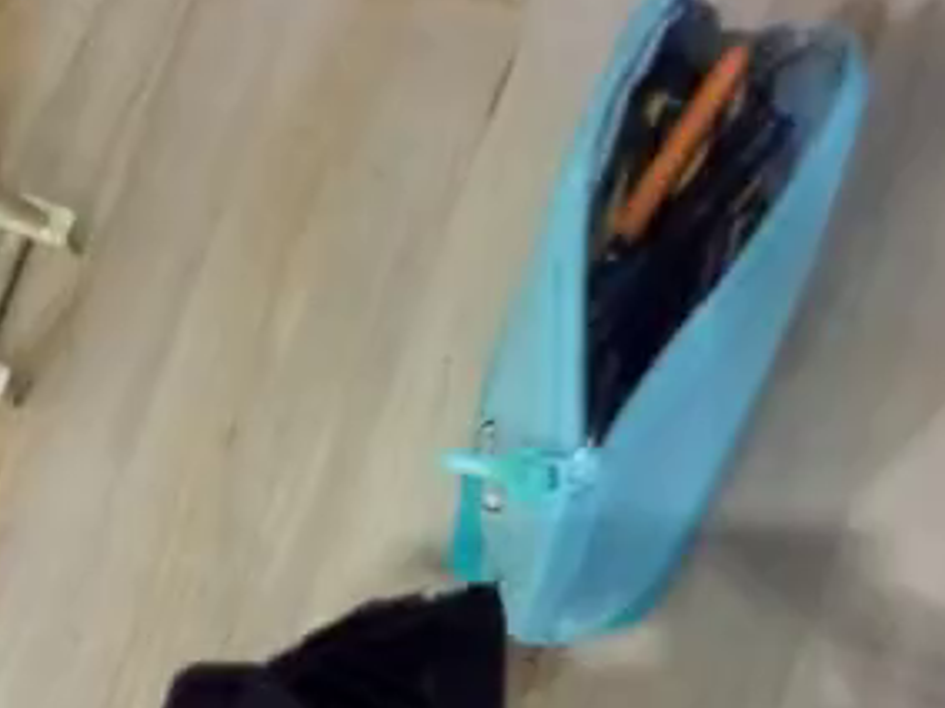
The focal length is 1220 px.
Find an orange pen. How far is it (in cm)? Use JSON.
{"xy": [666, 168], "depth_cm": 42.8}
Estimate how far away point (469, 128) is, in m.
0.486
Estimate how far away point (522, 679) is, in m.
0.461
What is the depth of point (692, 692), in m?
0.455
